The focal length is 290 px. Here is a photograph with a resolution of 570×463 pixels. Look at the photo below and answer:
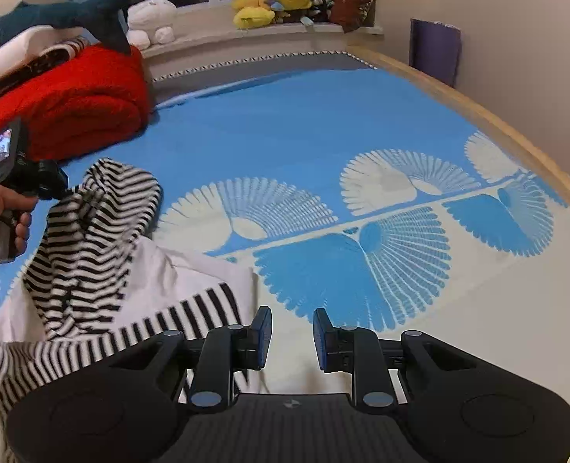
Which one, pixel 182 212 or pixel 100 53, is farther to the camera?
pixel 100 53

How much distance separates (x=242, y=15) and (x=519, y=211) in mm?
1140

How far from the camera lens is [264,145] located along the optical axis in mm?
516

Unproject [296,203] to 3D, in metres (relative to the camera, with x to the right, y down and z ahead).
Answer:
(0.015, -0.038, 0.395)

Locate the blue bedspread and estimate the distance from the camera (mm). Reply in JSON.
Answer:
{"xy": [296, 113], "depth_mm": 608}

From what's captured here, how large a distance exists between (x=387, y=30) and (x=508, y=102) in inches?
24.19

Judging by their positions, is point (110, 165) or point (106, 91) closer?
point (110, 165)

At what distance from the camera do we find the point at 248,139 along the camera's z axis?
53.8 centimetres

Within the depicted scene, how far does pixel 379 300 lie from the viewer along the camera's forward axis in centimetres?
28.2

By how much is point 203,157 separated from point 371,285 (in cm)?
37.2

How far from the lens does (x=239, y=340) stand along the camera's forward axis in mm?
93

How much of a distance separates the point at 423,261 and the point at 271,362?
0.201m

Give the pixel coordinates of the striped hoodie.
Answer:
(89, 234)

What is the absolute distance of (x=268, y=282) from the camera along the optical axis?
0.309 meters

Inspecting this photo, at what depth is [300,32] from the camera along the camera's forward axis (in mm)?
995

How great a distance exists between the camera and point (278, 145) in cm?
51.2

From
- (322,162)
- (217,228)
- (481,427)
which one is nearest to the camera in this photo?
(481,427)

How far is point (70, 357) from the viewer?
219mm

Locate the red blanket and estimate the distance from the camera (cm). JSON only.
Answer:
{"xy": [65, 101], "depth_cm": 46.7}

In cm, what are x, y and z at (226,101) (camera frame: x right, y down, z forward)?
(-15.4, -34.0, 70.3)
